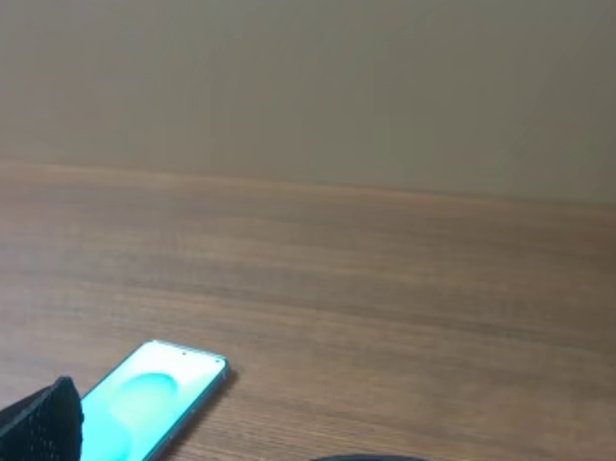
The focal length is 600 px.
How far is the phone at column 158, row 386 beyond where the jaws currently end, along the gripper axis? around 20.9 cm
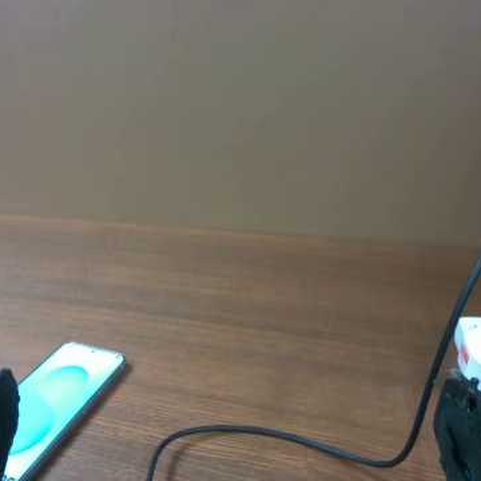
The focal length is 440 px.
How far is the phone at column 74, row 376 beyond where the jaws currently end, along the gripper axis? around 20.9 cm
